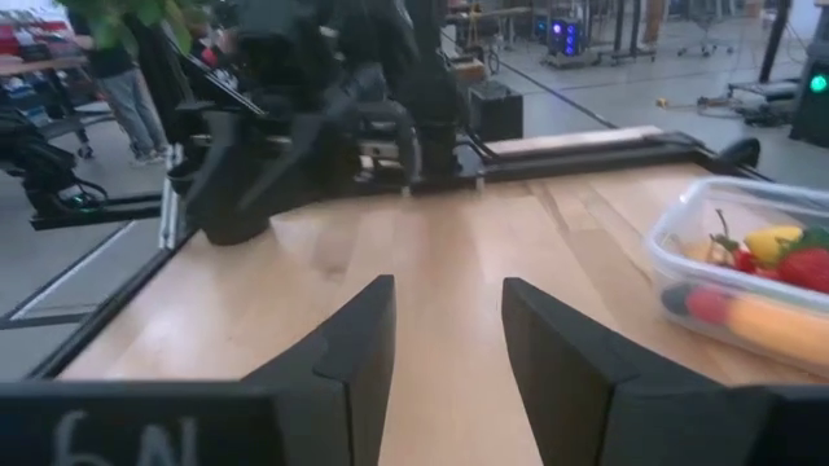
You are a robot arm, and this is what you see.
**If you want to line up with the small red fruit at pixel column 706, row 302, is it a left or a right move?**
Right, no doubt.

**In gripper-forward terms, how far away is the small red fruit at pixel column 706, row 302 from the tips?**
160 mm or so.

